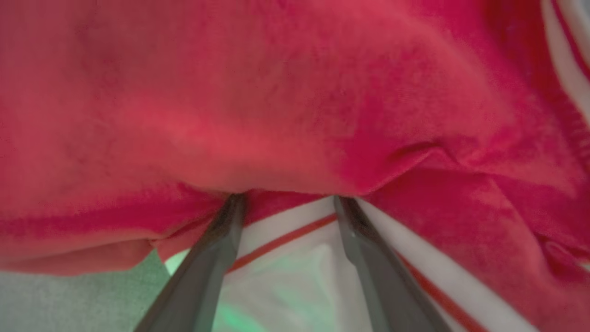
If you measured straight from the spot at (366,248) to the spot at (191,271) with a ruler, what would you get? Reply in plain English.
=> Just about 2.2 inches.
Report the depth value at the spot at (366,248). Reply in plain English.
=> I'd say 2.9 inches.
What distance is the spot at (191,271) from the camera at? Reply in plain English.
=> That's 2.5 inches.
